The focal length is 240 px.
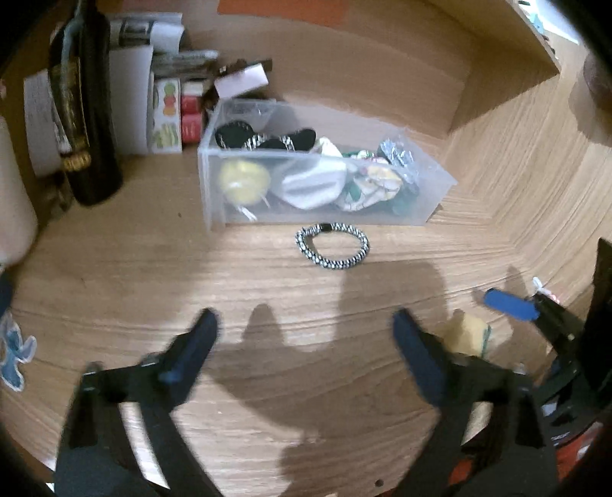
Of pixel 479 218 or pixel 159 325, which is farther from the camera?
pixel 479 218

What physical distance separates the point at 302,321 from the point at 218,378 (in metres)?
0.068

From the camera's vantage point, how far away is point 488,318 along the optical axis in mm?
186

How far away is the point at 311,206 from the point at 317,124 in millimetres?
157

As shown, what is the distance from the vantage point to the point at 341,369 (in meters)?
0.136

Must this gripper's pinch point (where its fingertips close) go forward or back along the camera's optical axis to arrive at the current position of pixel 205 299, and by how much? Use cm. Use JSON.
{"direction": "forward", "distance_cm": 2.0}

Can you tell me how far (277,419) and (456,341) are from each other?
12.9 centimetres

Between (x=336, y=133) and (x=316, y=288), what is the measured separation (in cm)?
23.5

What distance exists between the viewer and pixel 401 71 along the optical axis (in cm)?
32.8

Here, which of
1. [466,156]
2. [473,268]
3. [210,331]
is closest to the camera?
[210,331]

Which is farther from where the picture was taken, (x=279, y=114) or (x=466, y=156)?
(x=466, y=156)

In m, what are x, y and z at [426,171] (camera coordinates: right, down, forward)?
(0.150, -0.093, 0.254)

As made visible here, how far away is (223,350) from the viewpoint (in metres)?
0.130

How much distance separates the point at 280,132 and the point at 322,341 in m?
0.264

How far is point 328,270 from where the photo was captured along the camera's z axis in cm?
19.0

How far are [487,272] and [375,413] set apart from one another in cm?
23.9

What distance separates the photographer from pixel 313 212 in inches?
8.39

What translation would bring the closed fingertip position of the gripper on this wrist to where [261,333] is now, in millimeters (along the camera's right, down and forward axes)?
(-28, 21, 13)

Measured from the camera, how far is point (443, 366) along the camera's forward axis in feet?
0.208

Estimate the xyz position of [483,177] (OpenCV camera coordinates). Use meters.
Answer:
(0.365, -0.141, 0.363)

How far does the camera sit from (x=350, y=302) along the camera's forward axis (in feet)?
0.568

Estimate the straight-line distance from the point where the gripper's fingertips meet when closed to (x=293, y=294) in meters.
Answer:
0.039

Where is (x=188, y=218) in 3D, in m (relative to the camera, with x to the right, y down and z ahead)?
(-0.108, -0.026, 0.197)

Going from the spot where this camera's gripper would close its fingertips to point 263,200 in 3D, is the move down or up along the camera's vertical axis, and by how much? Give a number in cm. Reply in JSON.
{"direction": "up", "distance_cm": 7.3}

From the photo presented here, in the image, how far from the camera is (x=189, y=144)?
0.947 feet

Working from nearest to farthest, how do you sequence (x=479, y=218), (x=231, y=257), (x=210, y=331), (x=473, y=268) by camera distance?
(x=210, y=331)
(x=231, y=257)
(x=473, y=268)
(x=479, y=218)
